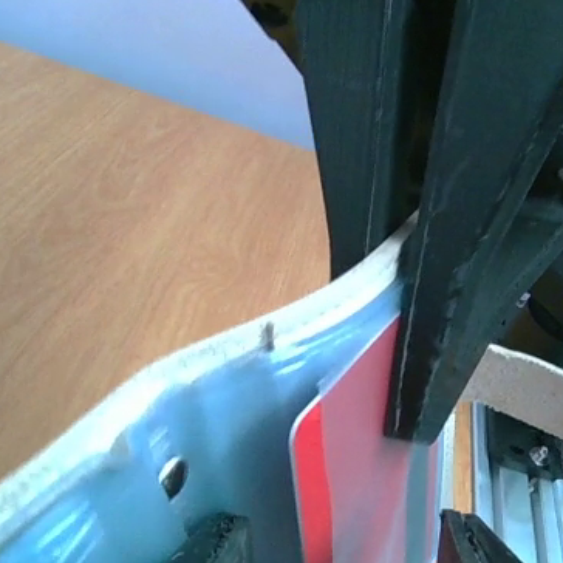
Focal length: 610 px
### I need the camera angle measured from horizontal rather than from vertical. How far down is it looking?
39°

